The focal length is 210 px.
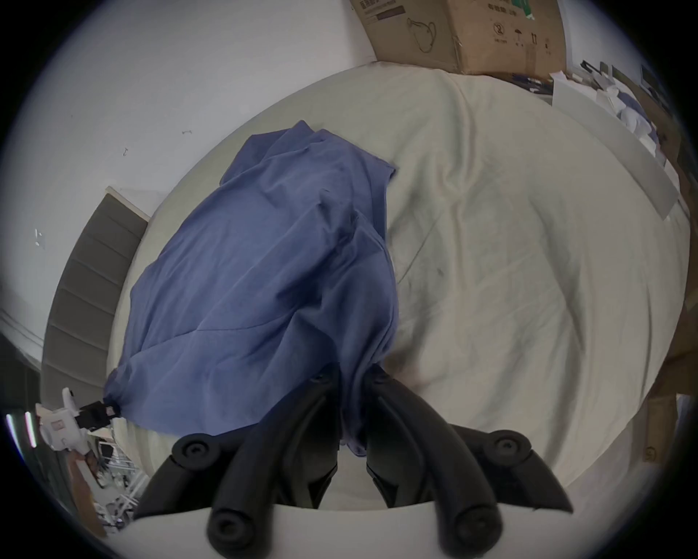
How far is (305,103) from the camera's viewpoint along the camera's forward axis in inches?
16.69

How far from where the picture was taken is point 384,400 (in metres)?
0.068

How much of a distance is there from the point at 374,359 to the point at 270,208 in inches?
7.44

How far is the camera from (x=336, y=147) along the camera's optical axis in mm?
214

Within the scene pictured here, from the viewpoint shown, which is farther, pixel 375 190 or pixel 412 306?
pixel 375 190

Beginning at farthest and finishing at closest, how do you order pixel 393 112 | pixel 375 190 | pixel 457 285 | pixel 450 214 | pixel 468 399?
pixel 393 112, pixel 375 190, pixel 450 214, pixel 457 285, pixel 468 399

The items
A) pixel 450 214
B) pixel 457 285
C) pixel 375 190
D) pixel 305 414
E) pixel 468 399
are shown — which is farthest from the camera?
pixel 375 190

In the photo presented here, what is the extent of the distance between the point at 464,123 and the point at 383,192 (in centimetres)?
15.8

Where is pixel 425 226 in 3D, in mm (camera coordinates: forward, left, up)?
(141, -56, 39)

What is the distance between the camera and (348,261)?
13.9 cm

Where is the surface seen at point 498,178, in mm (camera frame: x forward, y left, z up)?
(134, -131, 89)

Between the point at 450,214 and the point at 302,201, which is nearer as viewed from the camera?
the point at 450,214

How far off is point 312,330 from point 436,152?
0.651ft

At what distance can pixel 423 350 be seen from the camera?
0.362 ft

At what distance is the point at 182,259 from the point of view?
24.9cm

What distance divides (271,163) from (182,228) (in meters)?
0.209

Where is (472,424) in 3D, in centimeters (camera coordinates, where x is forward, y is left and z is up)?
(8.2, -6.8, -8.0)

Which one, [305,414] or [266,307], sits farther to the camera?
[266,307]

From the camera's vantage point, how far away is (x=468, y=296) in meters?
0.112

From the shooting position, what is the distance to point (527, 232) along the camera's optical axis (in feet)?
0.360

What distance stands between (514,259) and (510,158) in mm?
120

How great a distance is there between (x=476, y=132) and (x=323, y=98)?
422mm

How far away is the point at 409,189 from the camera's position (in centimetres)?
16.0
